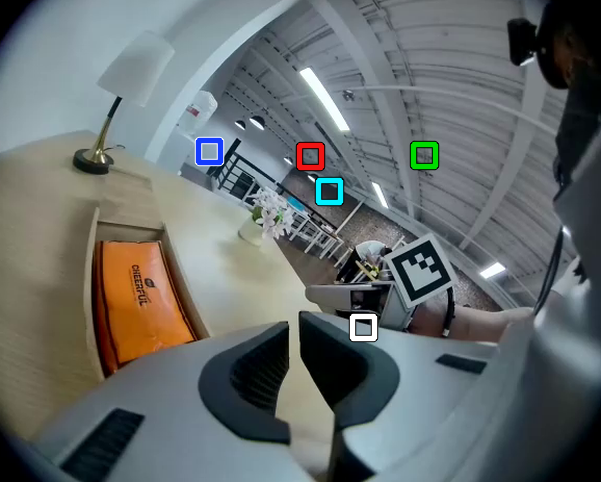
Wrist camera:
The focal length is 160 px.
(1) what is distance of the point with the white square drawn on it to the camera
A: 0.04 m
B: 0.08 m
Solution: B: 0.08 m
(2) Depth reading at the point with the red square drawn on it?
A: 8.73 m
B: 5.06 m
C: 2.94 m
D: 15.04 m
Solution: B: 5.06 m
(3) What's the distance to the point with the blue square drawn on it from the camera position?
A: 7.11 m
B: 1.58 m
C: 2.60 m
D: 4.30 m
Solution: D: 4.30 m
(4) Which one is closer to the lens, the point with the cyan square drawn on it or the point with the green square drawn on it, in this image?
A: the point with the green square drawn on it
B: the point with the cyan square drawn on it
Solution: A: the point with the green square drawn on it
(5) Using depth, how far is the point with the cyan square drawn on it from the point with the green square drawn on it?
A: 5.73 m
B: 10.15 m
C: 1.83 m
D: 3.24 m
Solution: D: 3.24 m
